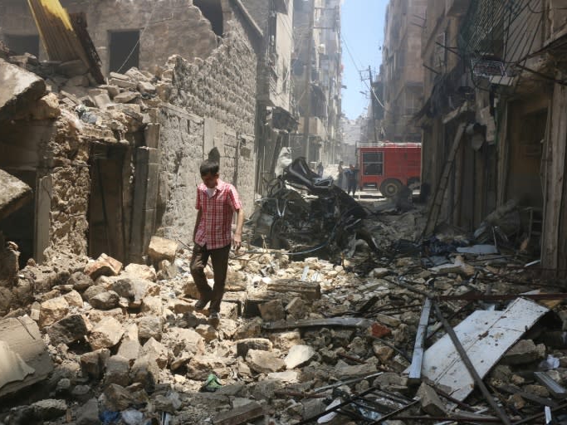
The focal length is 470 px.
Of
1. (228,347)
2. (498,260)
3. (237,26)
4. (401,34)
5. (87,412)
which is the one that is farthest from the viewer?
(401,34)

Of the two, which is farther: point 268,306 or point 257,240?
point 257,240

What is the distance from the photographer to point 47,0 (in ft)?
24.9

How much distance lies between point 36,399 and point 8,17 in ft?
41.5

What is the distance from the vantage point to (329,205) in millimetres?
10920

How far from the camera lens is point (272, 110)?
17761 millimetres

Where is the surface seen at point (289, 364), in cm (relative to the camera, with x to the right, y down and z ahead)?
(5, 129, 400)

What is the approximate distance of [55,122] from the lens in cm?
467

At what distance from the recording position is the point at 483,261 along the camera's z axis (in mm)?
7426

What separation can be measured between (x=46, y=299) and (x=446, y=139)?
11.9 metres

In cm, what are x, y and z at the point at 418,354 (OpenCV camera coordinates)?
(107, 113, 376)

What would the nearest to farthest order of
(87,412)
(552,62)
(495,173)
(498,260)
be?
(87,412) < (552,62) < (498,260) < (495,173)

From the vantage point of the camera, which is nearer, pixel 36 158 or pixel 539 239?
pixel 36 158

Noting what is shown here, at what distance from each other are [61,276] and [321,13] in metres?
53.7

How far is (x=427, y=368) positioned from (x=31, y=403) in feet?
9.07

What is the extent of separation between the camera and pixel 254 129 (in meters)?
15.2

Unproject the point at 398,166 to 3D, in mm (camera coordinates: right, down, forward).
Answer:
(5409, -2161, 22276)

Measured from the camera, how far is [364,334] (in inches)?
176

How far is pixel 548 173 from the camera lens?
6.36 meters

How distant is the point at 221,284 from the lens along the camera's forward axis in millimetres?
4907

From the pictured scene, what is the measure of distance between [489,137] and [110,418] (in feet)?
28.4

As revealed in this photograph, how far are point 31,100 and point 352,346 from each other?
3.62 m

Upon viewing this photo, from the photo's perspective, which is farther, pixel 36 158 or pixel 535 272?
pixel 535 272
